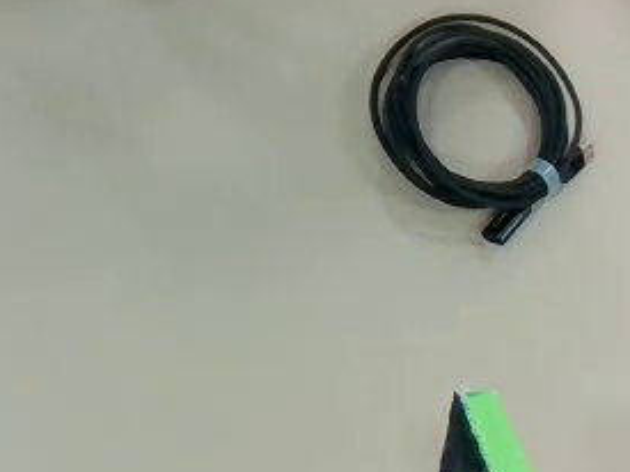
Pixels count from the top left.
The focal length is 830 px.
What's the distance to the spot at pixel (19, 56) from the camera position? 47.4 centimeters
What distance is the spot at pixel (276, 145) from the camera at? 48.6 centimeters
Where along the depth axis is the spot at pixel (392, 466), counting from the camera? 46.0 centimeters
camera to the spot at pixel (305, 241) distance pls 47.7 centimeters
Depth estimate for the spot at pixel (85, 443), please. 43.7 centimeters
